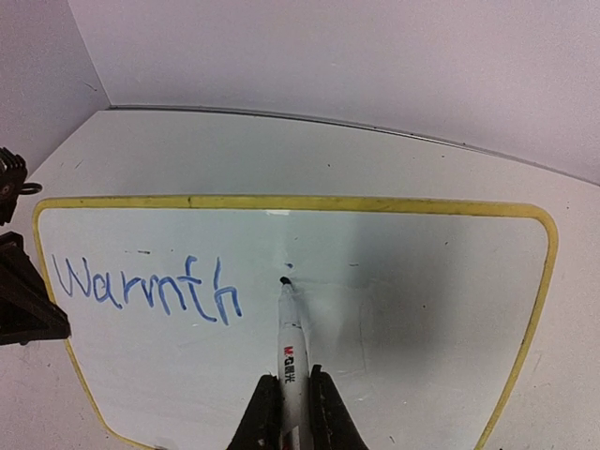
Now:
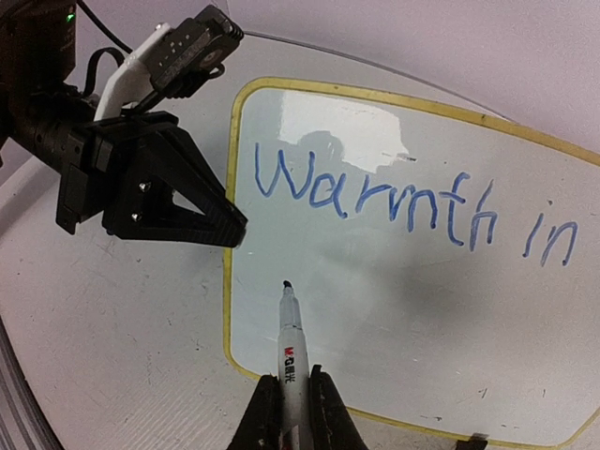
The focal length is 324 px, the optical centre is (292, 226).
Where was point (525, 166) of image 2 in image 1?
[246, 236]
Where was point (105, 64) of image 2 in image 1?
out of view
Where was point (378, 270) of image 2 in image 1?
[161, 349]
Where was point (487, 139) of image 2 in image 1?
[200, 219]
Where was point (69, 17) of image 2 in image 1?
moved
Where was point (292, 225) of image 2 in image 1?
[93, 317]
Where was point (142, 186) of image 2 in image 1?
out of view
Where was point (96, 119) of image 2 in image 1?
out of view
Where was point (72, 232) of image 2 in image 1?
moved
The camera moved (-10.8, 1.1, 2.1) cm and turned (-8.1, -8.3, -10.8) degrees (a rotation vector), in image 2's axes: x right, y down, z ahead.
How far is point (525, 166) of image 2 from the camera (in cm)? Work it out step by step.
In image 1: (246, 236)
Lens distortion: too large to triangulate
Estimated depth ~ 12.3 cm
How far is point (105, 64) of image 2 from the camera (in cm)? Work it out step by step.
In image 1: out of view, so can't triangulate
Estimated depth ~ 56.1 cm
